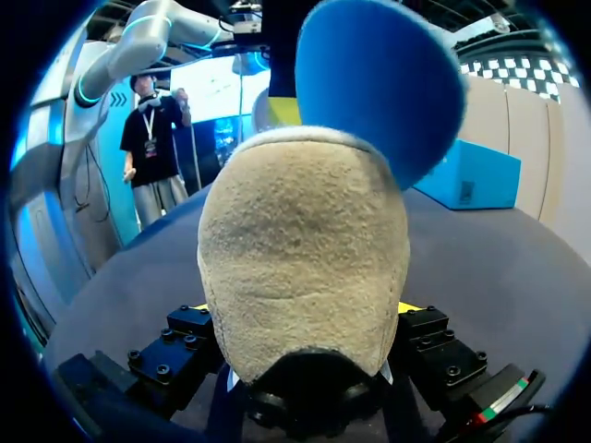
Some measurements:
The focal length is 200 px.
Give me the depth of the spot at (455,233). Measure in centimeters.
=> 23.2
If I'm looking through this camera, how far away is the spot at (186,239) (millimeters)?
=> 262
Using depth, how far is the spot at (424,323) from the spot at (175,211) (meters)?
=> 0.507
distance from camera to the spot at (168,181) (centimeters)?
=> 104.3
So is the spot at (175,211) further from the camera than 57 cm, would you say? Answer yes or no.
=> No
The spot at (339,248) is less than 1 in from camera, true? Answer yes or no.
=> No
